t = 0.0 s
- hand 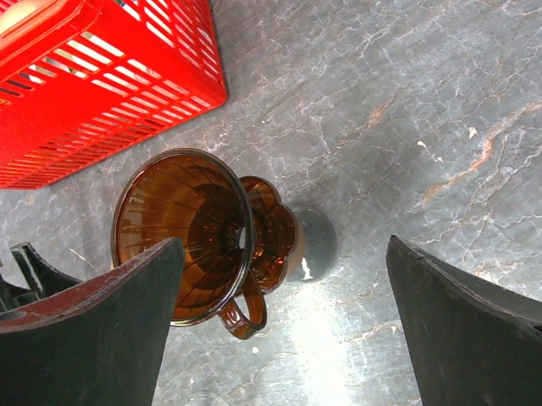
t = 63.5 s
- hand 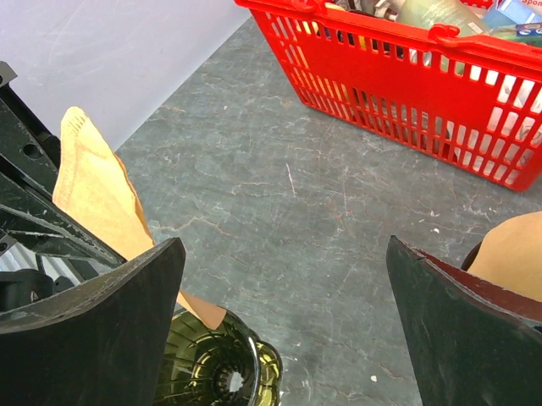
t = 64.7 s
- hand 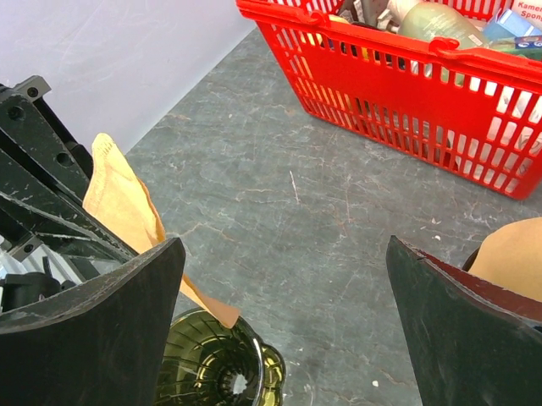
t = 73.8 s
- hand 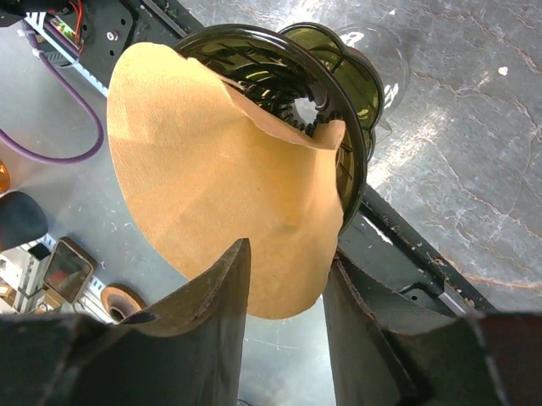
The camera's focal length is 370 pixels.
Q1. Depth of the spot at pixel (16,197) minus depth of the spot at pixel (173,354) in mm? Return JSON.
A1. {"estimate_mm": 578}

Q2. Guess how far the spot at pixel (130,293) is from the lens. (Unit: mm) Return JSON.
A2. {"estimate_mm": 629}

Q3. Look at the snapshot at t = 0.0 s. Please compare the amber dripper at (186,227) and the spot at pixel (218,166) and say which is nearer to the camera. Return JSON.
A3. {"estimate": "spot at pixel (218,166)"}

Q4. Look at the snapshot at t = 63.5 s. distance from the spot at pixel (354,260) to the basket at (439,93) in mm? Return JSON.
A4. {"estimate_mm": 234}

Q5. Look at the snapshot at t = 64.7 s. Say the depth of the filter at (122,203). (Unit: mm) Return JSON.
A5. {"estimate_mm": 159}

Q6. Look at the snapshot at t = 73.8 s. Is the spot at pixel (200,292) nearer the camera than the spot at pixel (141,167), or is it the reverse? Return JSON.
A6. {"estimate": "spot at pixel (200,292)"}

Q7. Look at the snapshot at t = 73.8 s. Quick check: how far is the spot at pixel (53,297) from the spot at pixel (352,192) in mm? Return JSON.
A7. {"estimate_mm": 766}

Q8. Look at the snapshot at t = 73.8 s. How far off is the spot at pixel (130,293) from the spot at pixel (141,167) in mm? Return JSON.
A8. {"estimate_mm": 524}

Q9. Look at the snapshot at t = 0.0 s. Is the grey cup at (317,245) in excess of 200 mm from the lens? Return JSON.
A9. {"estimate": true}

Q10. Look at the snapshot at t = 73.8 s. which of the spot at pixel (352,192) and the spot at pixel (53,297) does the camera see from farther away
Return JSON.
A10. {"estimate": "spot at pixel (53,297)"}

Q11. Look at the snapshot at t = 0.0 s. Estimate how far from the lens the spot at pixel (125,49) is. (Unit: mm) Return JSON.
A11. {"estimate_mm": 311}

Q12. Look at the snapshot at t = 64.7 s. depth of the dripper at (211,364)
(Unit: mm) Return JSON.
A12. {"estimate_mm": 344}

